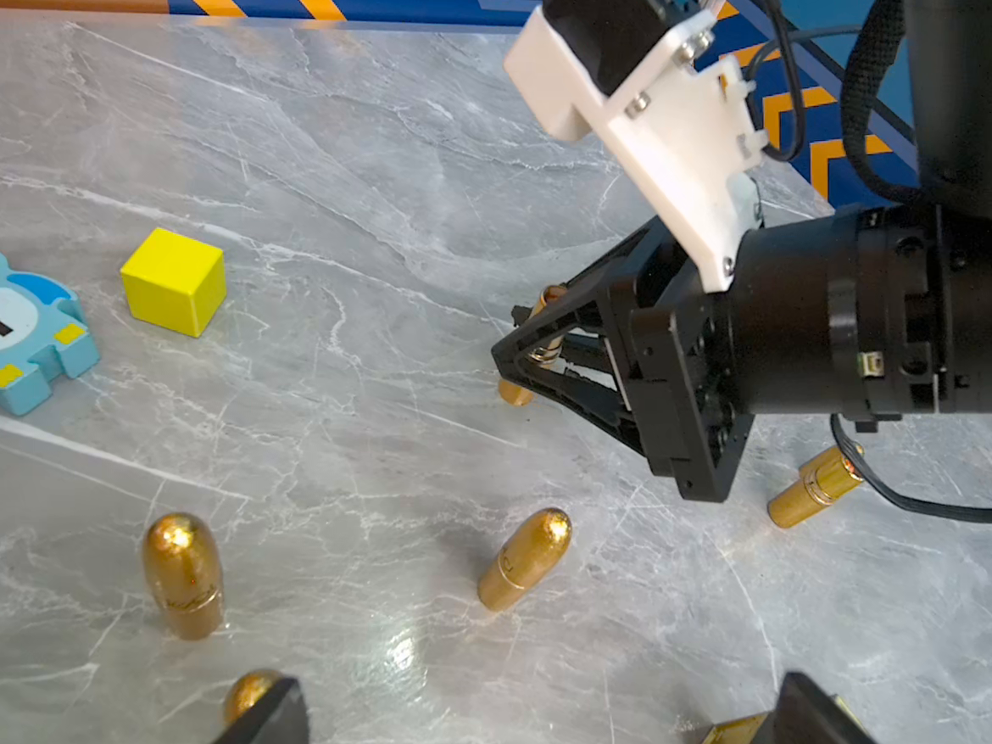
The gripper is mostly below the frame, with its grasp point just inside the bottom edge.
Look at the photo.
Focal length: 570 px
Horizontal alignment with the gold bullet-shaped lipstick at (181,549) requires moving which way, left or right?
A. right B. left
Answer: B.
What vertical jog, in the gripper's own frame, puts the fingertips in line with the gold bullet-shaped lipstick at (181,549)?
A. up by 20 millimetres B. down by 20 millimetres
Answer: B.
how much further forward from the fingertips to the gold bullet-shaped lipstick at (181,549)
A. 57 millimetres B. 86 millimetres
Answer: A.
